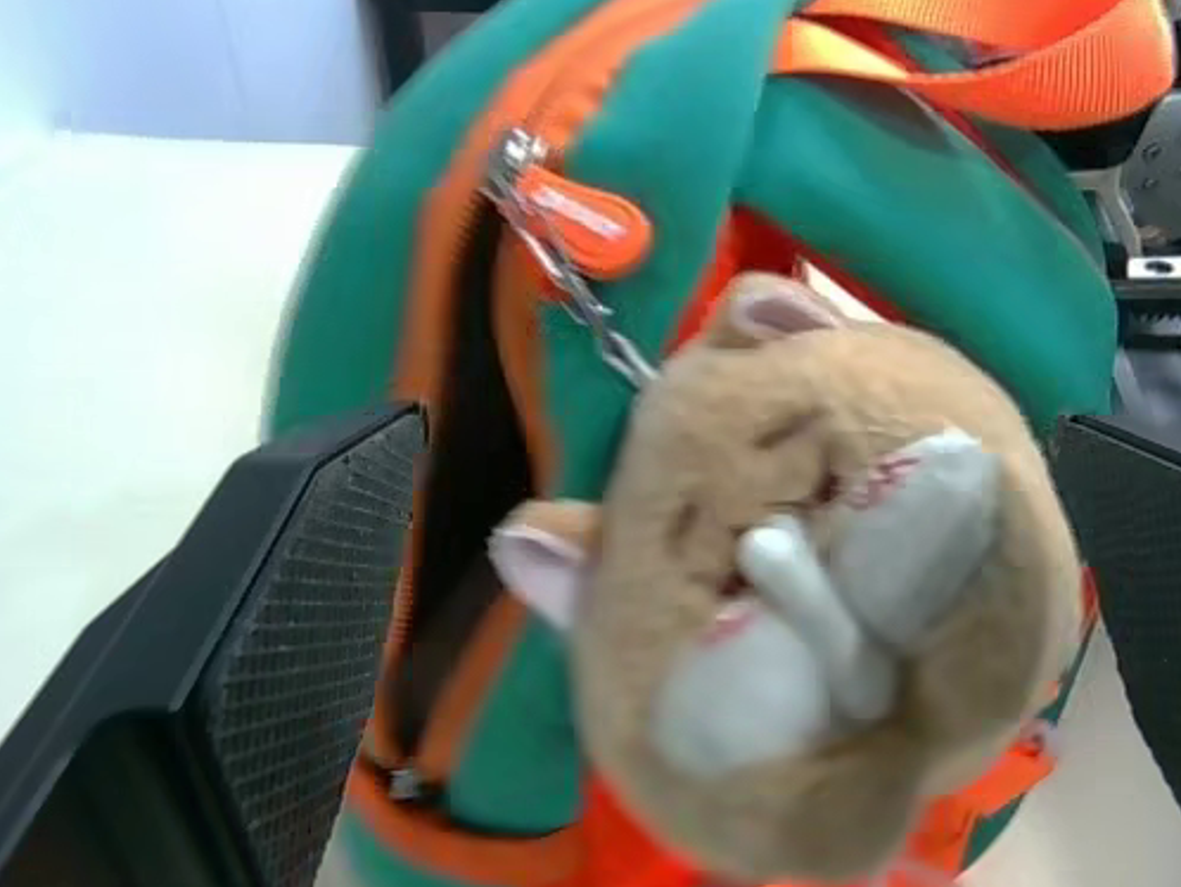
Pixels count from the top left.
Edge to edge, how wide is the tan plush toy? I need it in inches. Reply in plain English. 2.8 in, roughly.
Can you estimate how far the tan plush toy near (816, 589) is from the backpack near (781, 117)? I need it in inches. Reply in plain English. Best guess: 3.7 in.
